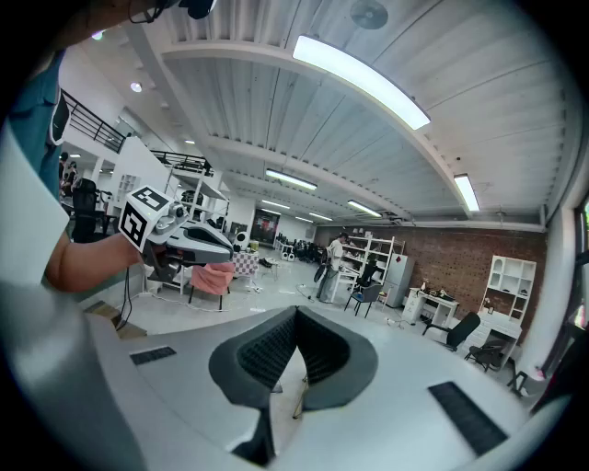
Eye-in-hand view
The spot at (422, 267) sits 4.3 m from the camera.
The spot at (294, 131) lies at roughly 2.5 m from the camera.
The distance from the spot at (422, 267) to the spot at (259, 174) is 7.5 m.
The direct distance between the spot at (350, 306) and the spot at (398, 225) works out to 4.3 m.
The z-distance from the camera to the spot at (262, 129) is 2.6 m.
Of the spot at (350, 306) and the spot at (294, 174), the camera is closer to the spot at (350, 306).
